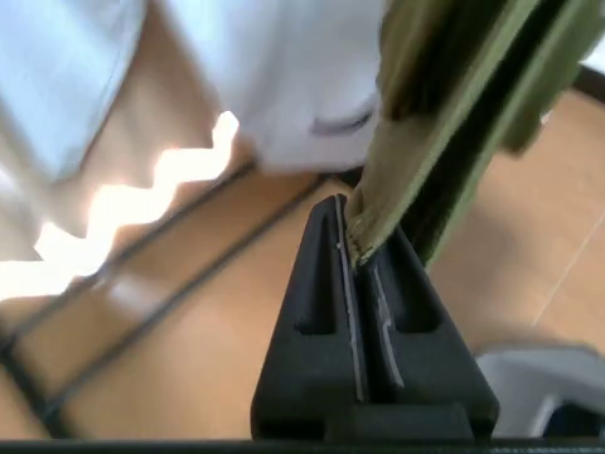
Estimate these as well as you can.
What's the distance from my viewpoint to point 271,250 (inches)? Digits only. 36.8
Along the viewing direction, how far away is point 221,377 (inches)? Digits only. 30.8
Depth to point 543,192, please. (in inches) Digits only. 39.3
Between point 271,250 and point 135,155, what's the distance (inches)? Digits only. 13.5
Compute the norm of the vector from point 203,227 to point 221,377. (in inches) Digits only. 13.4
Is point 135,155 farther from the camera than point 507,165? No.
